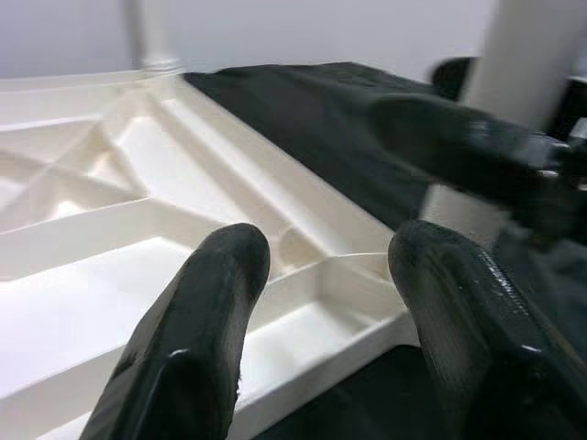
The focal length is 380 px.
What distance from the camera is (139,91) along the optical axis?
0.421 m

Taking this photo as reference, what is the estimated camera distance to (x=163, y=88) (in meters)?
0.443

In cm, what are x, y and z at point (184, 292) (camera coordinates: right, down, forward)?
(-2.0, 1.3, 6.6)

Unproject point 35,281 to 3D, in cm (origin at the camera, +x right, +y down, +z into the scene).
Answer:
(-15.3, 3.7, 21.6)

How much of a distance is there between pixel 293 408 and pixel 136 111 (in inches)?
14.02

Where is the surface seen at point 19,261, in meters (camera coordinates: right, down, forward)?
(-0.161, 0.025, 0.214)

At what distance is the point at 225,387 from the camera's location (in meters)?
0.065

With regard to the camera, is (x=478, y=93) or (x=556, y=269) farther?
(x=556, y=269)

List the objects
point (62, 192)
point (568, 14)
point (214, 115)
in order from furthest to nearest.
point (214, 115), point (62, 192), point (568, 14)

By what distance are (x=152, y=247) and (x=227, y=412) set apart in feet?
0.654

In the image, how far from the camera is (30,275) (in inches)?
8.59

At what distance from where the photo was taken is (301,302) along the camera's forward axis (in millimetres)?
217

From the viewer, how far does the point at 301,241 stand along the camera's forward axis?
247 mm

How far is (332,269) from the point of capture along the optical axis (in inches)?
8.48

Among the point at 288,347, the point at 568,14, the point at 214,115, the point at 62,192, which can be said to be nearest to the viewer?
the point at 568,14

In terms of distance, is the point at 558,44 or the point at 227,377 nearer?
the point at 227,377

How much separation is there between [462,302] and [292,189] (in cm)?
24.6

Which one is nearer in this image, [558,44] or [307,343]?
[558,44]

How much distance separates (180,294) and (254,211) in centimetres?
21.6

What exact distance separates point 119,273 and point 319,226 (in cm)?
13.5

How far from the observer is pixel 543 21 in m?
0.129

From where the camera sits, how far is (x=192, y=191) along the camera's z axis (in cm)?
30.6

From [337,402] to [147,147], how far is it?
289 millimetres
